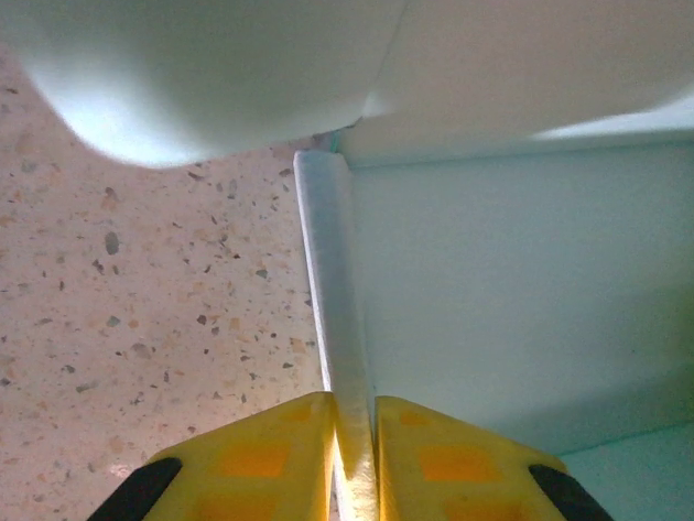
Q: Tell which is farther away: the thin upright side wall near x=332, y=283 or the box floor near x=524, y=295.
A: box floor
Q: Tell me the distance from the viewpoint to the spot at x=101, y=316. [cm] No need to be exact. Leave out the unit.
A: 11
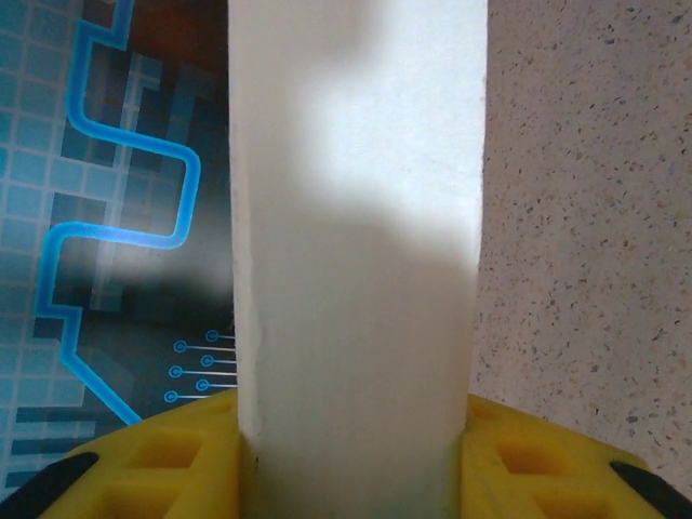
Q: Tell which is farther away: the spot at x=400, y=322 or the spot at x=630, y=20.
A: spot at x=630, y=20
Q: Tell me the distance from the viewpoint to the spot at x=12, y=190. [cm] No need to be exact. Leave out the unit.
A: 46
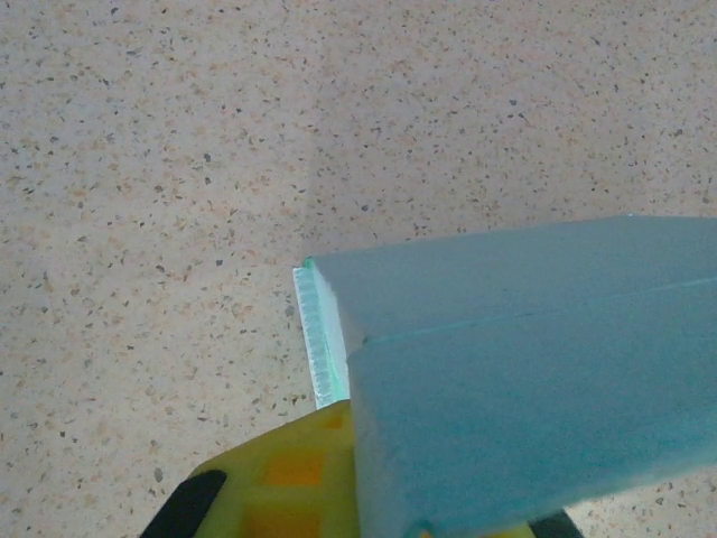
Q: Tell which is farther away: the spot at x=3, y=349 or the paper box near x=527, y=371.
A: spot at x=3, y=349
Q: Tell me the distance from the viewpoint to the spot at x=232, y=223. [cm] No need to be exact. Leave out the unit.
A: 20
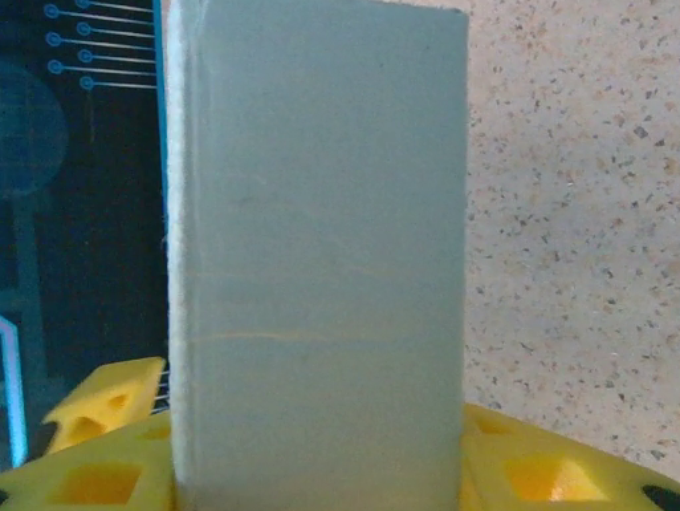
Q: Tell which is farther away: the spot at x=650, y=287 or the spot at x=231, y=439.
A: spot at x=650, y=287
Q: Tell me the distance from the viewpoint to the box near x=317, y=262. [cm] No need to be exact. Leave out the unit.
A: 7
